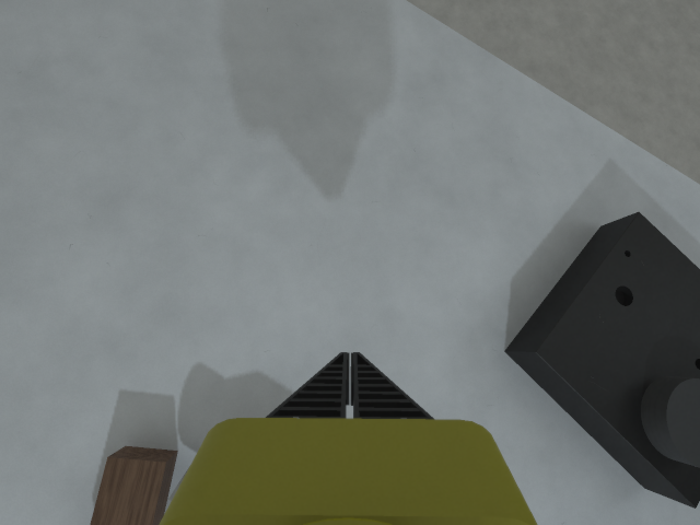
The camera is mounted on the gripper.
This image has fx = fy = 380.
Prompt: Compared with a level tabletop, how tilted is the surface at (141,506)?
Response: ~0°

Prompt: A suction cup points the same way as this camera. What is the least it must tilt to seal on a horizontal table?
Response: ~16°

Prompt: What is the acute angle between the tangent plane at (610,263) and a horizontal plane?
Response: ~1°

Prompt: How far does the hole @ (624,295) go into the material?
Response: ~0.7 centimeters

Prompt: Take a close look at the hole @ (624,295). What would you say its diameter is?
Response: ~1.4 centimeters

